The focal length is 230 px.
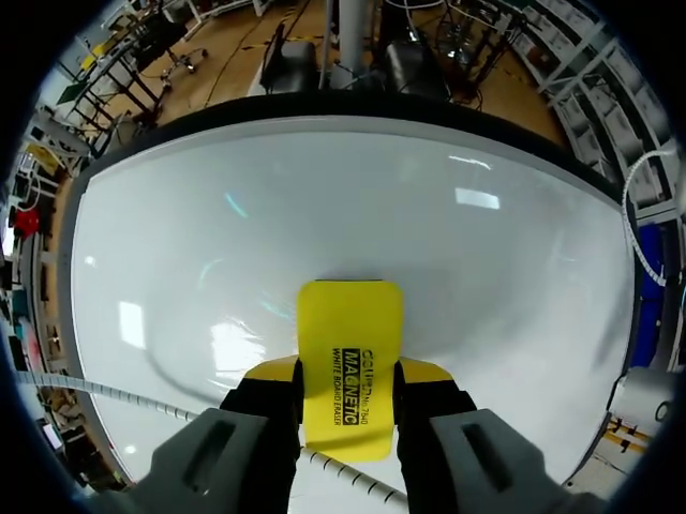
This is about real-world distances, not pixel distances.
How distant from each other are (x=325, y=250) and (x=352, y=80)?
33.73 inches

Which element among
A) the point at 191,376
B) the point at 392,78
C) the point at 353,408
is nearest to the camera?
the point at 353,408

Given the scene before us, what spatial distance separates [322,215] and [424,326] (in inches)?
3.59

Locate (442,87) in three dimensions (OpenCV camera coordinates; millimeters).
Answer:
(346, -647, 597)

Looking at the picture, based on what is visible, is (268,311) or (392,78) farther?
(392,78)

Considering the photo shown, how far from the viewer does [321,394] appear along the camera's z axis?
0.295 feet

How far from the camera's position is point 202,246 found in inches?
5.16

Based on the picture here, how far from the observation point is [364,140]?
137 mm

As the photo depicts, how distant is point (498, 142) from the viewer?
0.139 meters

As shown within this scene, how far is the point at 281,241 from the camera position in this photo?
0.431 ft

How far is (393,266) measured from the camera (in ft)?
0.428

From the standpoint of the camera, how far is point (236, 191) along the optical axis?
13.4 centimetres

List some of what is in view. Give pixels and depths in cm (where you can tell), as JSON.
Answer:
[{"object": "whiteboard", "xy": [215, 215], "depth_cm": 13.3}, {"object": "ribbed cable", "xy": [108, 392]}, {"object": "yellow eraser", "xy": [349, 322], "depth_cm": 9.4}]

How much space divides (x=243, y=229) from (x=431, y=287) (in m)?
0.122

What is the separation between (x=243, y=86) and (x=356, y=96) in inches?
56.16

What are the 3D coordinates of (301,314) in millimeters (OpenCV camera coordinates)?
(-20, 22, 93)

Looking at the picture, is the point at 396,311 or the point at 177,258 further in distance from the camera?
the point at 177,258

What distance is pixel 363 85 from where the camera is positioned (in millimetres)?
663
